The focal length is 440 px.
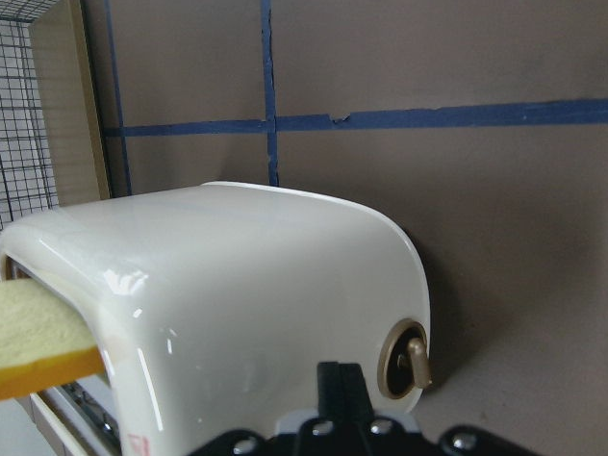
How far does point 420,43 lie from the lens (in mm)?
225

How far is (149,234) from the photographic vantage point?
0.204m

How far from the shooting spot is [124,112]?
0.468 meters

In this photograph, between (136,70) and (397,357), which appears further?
(136,70)

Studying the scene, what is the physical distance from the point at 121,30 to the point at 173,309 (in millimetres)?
383

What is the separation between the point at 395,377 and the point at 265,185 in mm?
175

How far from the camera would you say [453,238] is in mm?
233

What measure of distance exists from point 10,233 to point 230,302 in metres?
0.160

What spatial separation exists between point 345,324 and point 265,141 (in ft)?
0.569

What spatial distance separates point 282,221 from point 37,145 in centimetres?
57.7

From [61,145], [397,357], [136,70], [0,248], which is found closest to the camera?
[397,357]

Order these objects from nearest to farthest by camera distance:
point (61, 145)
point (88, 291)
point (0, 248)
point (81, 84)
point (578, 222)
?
point (88, 291) < point (578, 222) < point (0, 248) < point (81, 84) < point (61, 145)

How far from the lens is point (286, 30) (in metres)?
0.287

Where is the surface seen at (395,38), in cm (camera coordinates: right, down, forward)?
(4.9, -10.0, 23.4)

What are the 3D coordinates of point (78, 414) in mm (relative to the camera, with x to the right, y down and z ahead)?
(-118, 98, 234)

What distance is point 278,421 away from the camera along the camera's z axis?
16.7 centimetres

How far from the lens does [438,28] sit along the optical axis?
0.710ft

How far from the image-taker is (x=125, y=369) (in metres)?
0.154

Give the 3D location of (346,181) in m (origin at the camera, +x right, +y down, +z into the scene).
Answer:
(0.027, -0.029, 0.277)

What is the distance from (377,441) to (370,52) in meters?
0.205

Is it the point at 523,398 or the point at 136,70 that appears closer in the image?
the point at 523,398

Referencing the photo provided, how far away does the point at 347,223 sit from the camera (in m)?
0.223
